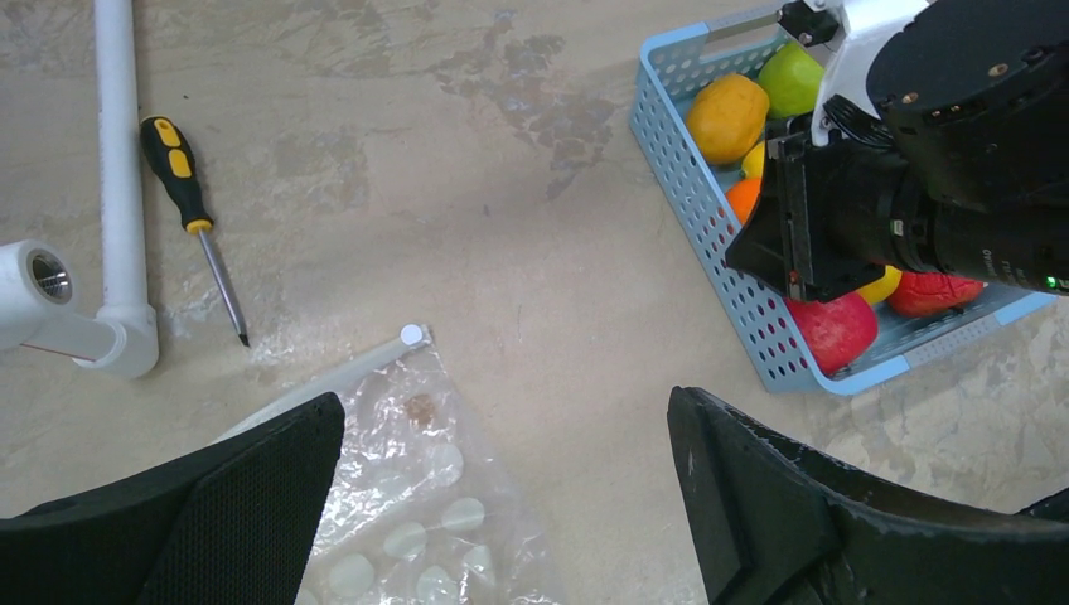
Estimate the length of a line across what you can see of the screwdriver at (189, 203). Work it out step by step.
Real span ≈ 19.3 cm
Edges: (152, 116), (249, 342)
Span in pixels = sqrt((249 - 152)^2 + (342 - 116)^2) = 246 px
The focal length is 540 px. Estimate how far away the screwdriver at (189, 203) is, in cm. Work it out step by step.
Depth = focal length * real span / span in pixels = 540 * 19.3 / 246 = 42.4 cm
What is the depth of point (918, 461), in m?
0.420
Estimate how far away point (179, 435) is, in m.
0.375
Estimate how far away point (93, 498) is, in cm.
7.2
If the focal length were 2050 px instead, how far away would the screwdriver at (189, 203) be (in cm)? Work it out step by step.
Depth = focal length * real span / span in pixels = 2050 * 19.3 / 246 = 160.8 cm
